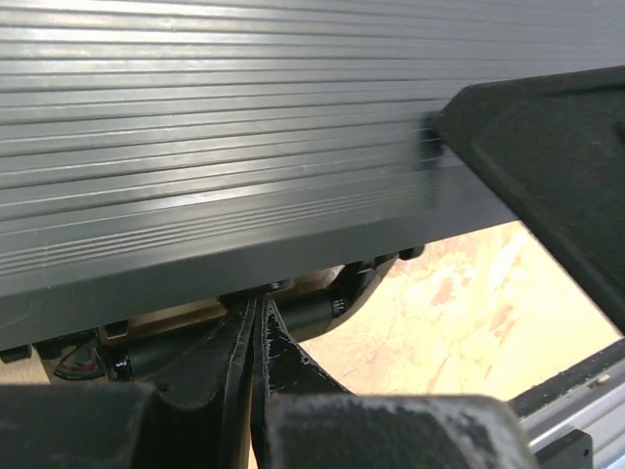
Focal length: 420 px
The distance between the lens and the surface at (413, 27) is 104 millimetres.
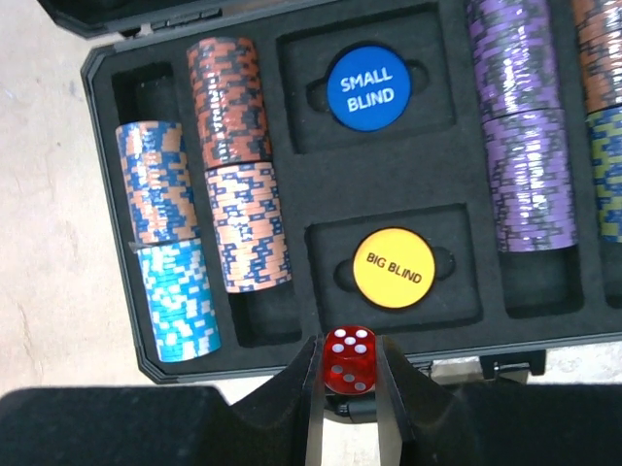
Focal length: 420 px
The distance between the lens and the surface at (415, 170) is 223 millimetres.
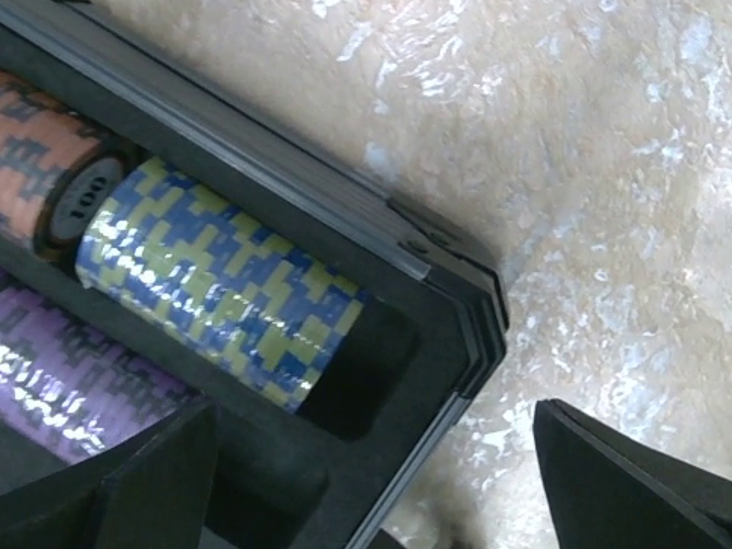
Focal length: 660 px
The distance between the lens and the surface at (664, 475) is 92 millimetres.
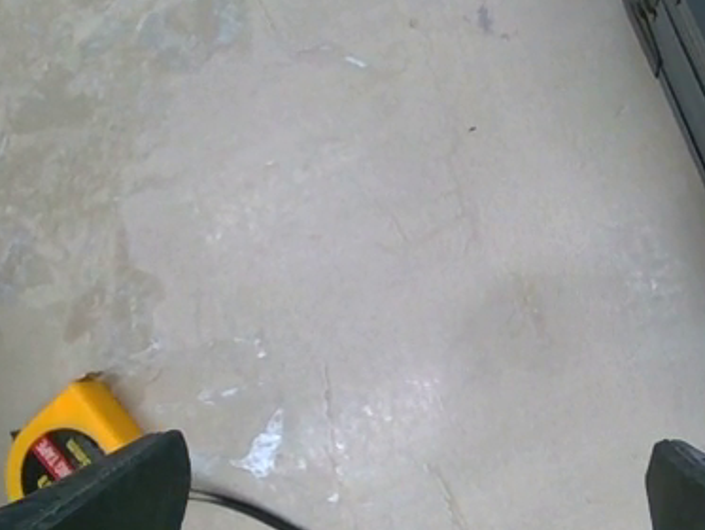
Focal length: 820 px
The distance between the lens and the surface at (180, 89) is 353 millimetres.
